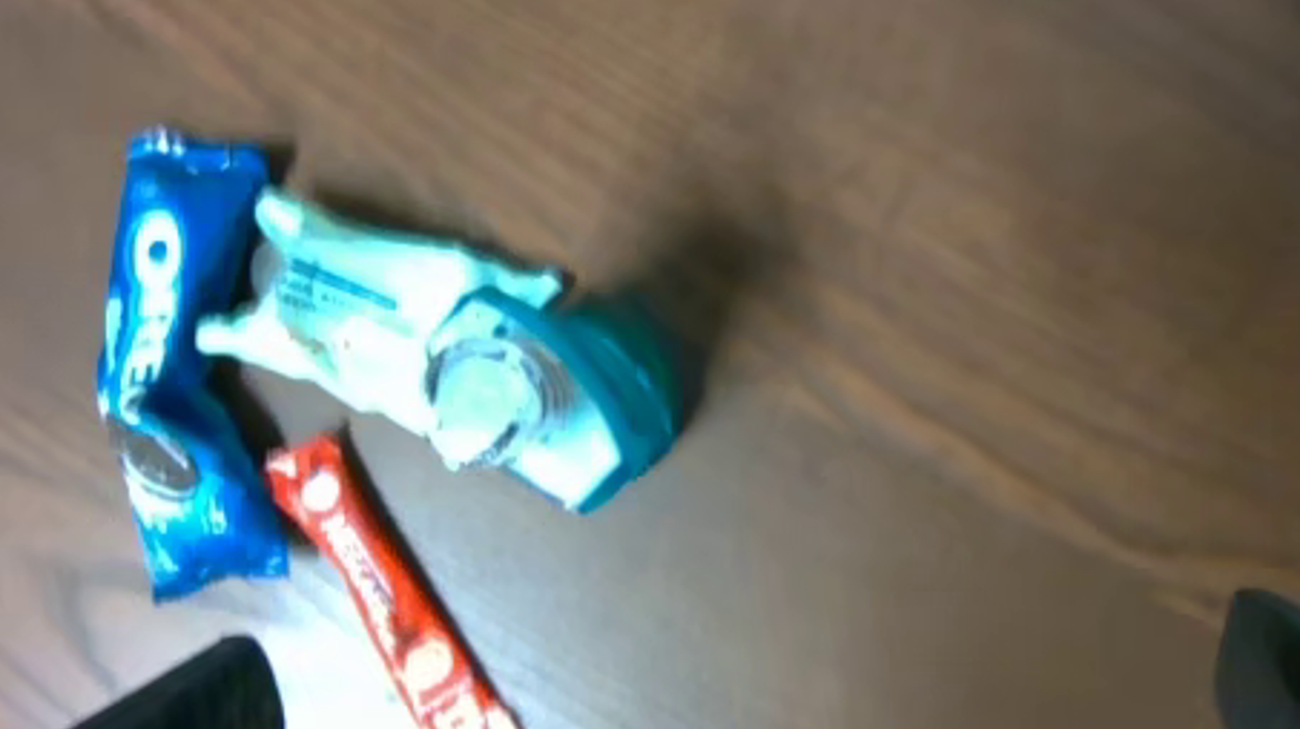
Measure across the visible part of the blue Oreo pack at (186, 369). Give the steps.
Actual size ≈ 19.1 cm
Edge pixels: (176, 132), (197, 591)
Apparent size = sqrt((197 - 176)^2 + (591 - 132)^2) = 459 px
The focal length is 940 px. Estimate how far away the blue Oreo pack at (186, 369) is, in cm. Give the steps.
Distance from the camera = focal length * actual size / apparent size = 940 * 19.1 / 459 = 39.1 cm
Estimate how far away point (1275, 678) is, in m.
0.083
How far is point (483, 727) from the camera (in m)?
0.381
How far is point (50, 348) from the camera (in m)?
0.399
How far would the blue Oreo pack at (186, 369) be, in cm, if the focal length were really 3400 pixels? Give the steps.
Distance from the camera = focal length * actual size / apparent size = 3400 * 19.1 / 459 = 141.5 cm
